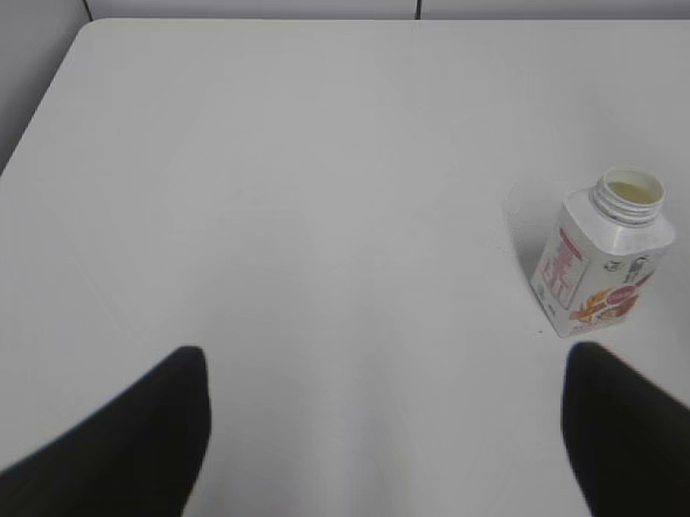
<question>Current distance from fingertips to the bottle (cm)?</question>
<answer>25.3 centimeters</answer>
